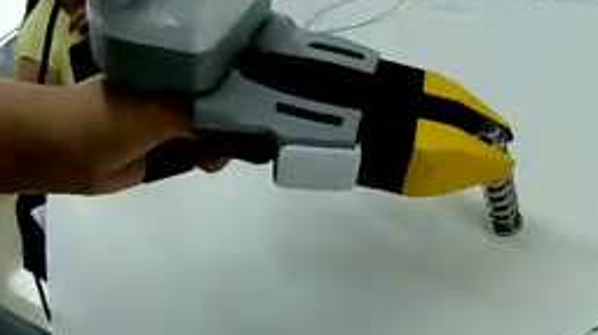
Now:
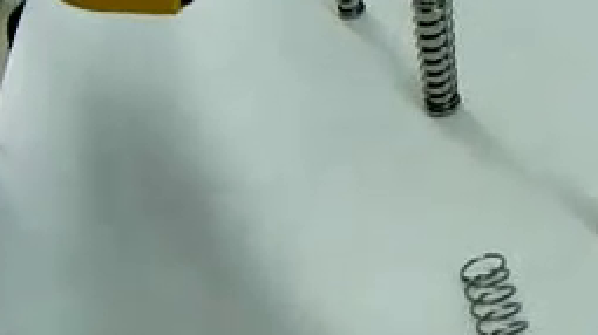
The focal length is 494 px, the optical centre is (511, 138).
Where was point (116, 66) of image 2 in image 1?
[173, 241]
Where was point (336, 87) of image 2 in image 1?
[406, 229]
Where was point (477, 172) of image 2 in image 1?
[556, 271]
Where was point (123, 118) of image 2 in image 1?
[199, 287]
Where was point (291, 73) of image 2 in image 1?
[359, 224]
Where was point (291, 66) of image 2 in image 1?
[357, 218]
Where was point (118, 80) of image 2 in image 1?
[181, 254]
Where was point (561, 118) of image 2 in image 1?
out of view
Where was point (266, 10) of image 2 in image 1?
hidden
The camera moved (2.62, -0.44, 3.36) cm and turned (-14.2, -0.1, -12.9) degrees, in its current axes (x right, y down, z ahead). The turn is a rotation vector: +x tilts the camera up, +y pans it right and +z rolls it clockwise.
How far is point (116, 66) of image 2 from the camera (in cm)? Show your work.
Same point in image 1: (173, 241)
Lens distortion: too large to triangulate
Estimated depth ≈ 24.2 cm
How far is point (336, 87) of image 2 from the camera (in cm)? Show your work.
Same point in image 1: (406, 229)
Lens distortion: too large to triangulate
Estimated depth ≈ 22.5 cm
